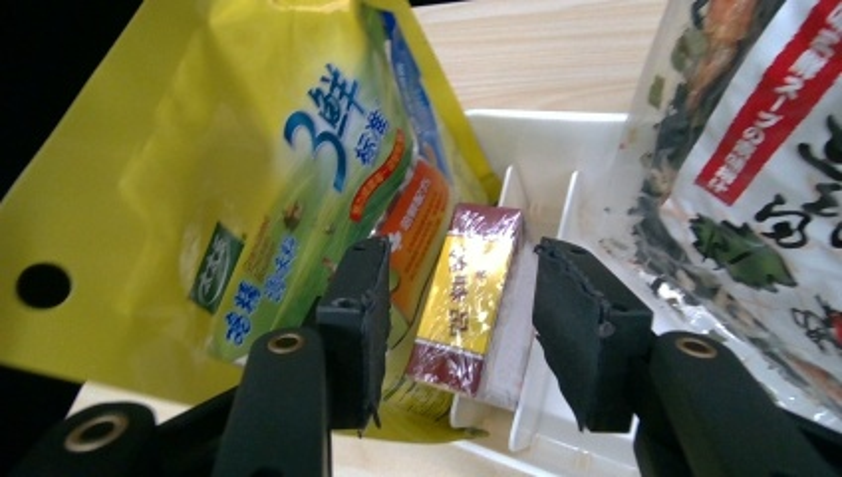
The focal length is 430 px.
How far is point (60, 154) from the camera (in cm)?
6.7
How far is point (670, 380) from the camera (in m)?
0.060
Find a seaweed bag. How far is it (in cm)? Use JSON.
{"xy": [755, 179], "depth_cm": 12.2}
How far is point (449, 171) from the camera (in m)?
0.168
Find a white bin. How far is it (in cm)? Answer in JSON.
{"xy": [555, 150], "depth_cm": 19.8}
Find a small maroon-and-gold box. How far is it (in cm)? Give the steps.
Pixel: (467, 299)
Edges: (439, 386), (488, 207)
Span in pixels = √((488 - 439)² + (386 - 207)²) = 186 px
True span ≈ 5.7 cm
Depth = focal length · true span / span in pixels = 430 · 5.7 / 186 = 13.2 cm
